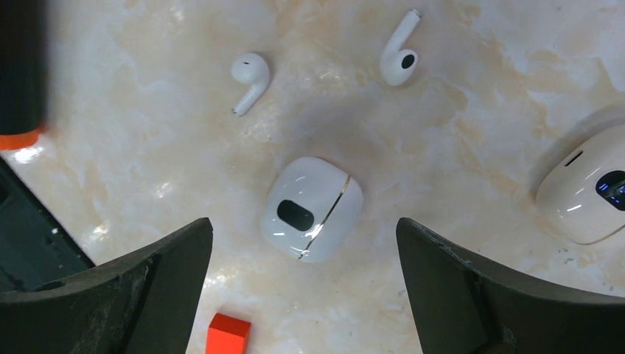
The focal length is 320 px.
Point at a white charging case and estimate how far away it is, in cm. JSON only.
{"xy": [580, 197], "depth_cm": 13.3}
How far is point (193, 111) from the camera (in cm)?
17.1
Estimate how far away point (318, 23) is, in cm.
14.6
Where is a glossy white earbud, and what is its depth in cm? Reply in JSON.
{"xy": [250, 68], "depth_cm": 14.9}
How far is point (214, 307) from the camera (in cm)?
21.6
